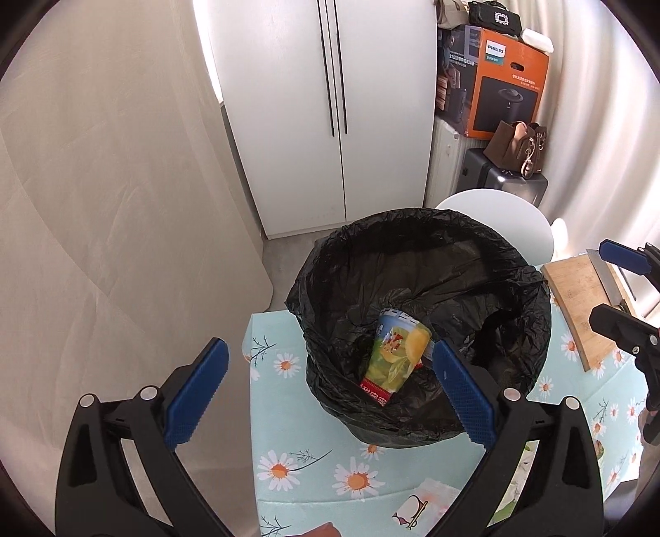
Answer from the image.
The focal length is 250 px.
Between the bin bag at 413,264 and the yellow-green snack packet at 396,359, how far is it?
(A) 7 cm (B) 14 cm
(B)
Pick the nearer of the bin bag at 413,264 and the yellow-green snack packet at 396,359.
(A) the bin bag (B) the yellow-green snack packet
(B)
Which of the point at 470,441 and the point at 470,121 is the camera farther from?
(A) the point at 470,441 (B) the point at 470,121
(B)
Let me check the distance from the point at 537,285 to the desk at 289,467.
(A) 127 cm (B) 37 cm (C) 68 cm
(B)
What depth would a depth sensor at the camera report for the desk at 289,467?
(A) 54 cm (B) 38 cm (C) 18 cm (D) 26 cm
(D)
